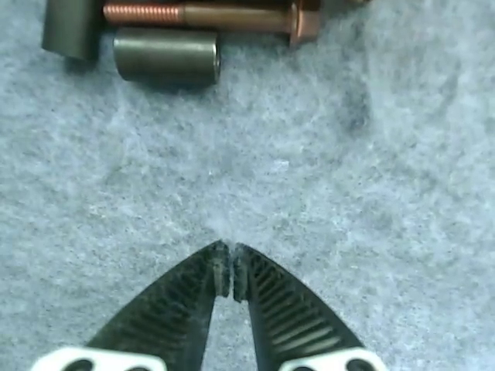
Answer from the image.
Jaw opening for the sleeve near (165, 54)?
22 mm or so.
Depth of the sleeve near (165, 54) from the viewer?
118 mm, roughly.
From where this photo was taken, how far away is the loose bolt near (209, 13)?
Its depth is about 119 mm.
